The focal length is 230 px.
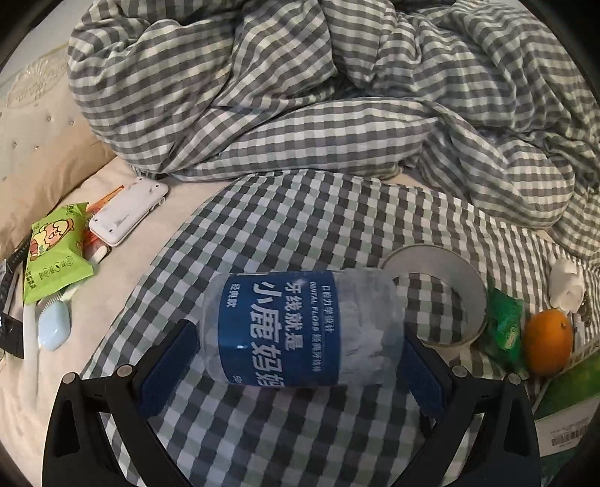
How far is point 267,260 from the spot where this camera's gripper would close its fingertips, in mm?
58

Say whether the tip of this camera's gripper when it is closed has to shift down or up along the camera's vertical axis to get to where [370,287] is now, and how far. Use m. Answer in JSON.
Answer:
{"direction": "up", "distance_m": 0.021}

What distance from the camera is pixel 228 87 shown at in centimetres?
18.6

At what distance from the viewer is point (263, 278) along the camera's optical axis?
0.347 feet

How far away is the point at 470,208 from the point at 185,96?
308mm

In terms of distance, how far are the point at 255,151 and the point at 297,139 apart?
0.045 meters

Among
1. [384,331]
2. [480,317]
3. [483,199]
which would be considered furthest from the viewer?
[483,199]

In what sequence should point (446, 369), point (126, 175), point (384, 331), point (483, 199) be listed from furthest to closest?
point (126, 175), point (483, 199), point (384, 331), point (446, 369)

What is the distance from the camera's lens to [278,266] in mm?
172

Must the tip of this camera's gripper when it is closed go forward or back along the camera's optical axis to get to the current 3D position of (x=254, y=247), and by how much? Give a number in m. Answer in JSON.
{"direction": "forward", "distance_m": 0.050}

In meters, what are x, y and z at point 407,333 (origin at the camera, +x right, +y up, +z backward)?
(0.053, -0.036, -0.093)

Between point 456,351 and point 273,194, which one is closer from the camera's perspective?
point 456,351

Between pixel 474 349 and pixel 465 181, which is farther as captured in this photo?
pixel 465 181

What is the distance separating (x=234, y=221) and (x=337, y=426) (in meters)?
0.170

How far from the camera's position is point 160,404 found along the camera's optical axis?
0.063 m

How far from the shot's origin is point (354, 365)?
0.281ft

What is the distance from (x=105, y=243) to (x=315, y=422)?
0.886 feet

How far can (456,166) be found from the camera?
0.187m

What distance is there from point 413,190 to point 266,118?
0.165 m

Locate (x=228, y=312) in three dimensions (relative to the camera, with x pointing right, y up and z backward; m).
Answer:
(-0.026, -0.023, -0.092)

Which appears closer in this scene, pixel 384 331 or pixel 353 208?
pixel 384 331

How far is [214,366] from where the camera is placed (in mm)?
91

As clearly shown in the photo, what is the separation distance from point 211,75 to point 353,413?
0.975ft

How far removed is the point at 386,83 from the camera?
0.187 meters

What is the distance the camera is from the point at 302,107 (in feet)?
0.700

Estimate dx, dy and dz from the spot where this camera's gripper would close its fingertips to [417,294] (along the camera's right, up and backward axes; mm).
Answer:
(92, 7, -18)

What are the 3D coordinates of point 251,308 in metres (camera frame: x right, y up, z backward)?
(-0.016, -0.021, -0.092)
